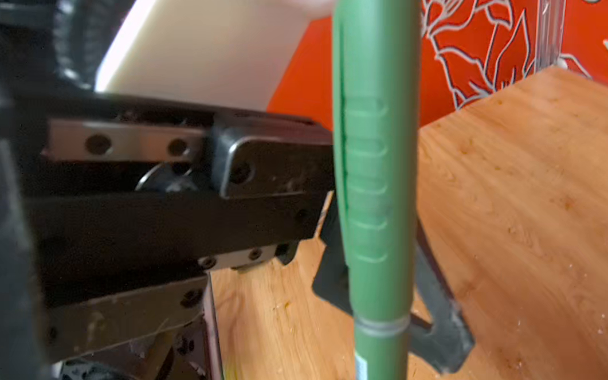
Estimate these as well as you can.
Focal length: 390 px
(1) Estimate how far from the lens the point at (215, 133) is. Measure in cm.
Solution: 11 centimeters
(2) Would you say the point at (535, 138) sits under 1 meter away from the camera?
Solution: yes
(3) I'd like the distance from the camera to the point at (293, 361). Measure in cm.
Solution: 43 centimeters
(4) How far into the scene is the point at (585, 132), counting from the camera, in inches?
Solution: 21 inches
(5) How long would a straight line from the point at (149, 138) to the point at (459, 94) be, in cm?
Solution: 73 centimeters
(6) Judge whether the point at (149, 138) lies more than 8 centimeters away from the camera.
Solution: yes
